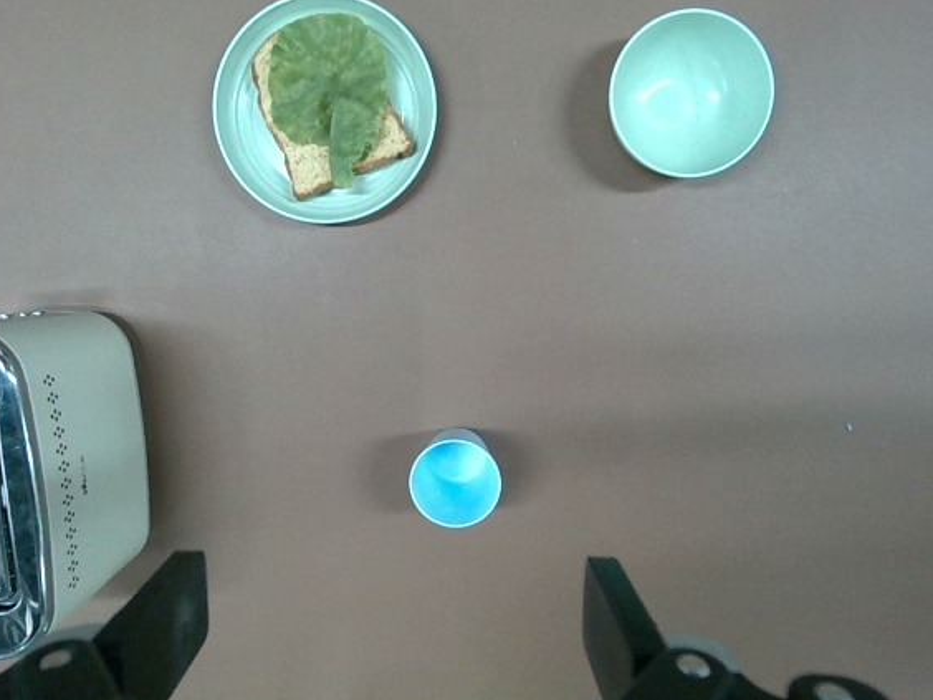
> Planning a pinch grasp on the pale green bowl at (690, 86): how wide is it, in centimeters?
Somewhere near 13.2 cm.
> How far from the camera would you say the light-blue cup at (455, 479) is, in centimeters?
Its depth is about 60.2 cm.
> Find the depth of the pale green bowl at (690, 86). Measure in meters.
Depth: 0.560 m.
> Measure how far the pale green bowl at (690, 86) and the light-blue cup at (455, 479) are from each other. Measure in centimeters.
About 41.0 cm, straight-line.
